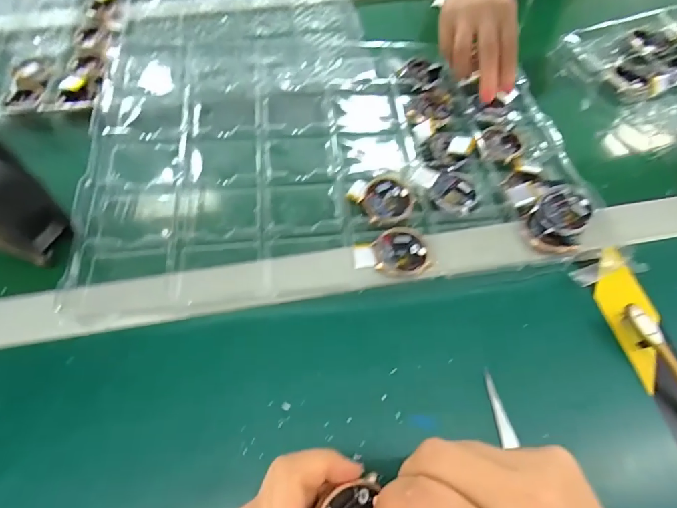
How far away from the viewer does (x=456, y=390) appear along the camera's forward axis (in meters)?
0.291

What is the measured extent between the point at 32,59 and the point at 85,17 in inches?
3.58

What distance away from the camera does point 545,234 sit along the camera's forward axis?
1.136 ft

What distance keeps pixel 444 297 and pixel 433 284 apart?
14 millimetres

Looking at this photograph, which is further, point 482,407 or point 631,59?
point 631,59

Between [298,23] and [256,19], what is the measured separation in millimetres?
56

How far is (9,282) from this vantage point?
453 mm

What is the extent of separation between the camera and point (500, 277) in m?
0.332

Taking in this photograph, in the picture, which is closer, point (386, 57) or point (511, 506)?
point (511, 506)

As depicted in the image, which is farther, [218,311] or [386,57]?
[386,57]

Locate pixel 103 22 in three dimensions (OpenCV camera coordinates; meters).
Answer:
(-0.298, -0.295, 0.535)

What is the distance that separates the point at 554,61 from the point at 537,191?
0.816 feet

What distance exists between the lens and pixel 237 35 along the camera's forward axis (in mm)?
529

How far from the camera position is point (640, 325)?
290mm

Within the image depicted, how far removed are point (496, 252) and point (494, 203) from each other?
5.1 centimetres

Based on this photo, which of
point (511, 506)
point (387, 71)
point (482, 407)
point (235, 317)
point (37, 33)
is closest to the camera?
point (511, 506)

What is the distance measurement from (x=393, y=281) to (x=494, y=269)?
8.3 centimetres

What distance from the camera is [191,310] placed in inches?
12.77

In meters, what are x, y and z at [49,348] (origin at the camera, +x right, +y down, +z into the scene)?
(-0.205, 0.067, 0.298)

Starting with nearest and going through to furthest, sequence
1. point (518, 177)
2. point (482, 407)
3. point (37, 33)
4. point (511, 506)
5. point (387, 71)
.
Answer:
point (511, 506)
point (482, 407)
point (518, 177)
point (387, 71)
point (37, 33)

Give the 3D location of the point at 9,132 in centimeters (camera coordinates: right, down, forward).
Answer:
(-32.8, -12.1, 42.0)

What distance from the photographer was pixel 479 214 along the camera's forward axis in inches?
14.34

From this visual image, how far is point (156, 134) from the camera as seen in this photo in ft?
1.308
